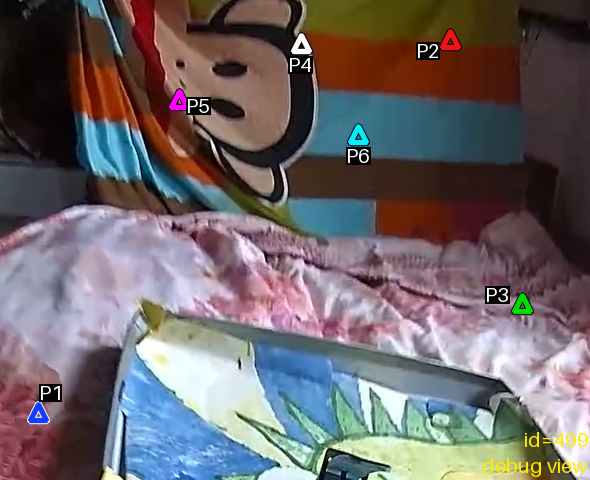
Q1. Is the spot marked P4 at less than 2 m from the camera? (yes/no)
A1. yes

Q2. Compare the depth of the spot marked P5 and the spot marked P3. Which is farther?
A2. the spot marked P5

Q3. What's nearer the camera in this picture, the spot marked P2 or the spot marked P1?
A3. the spot marked P1

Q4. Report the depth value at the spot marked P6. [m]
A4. 1.69 m

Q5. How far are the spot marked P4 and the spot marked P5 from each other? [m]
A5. 0.42 m

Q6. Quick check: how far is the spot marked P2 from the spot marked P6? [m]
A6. 0.48 m

